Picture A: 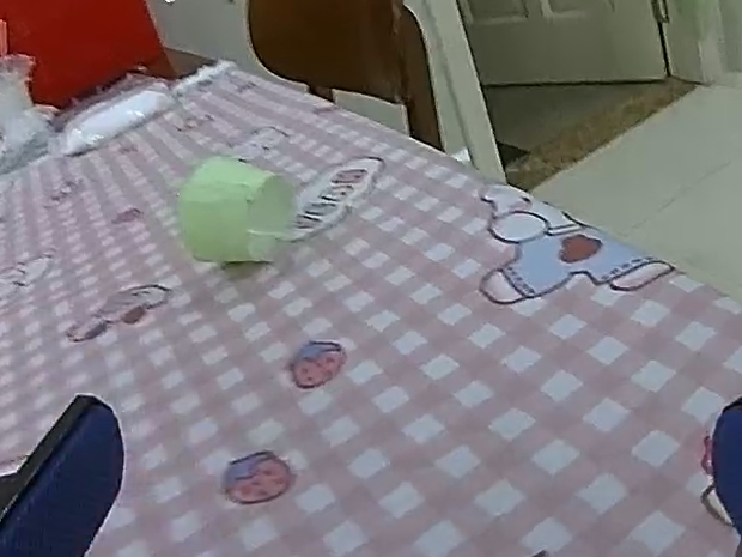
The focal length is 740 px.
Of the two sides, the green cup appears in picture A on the left.
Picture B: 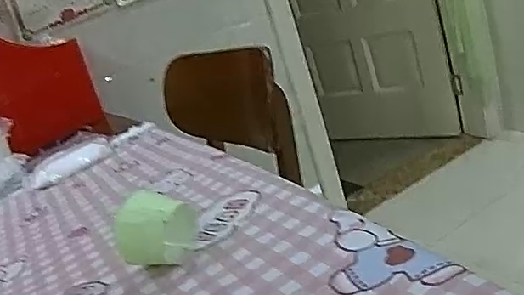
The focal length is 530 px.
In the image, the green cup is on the left.
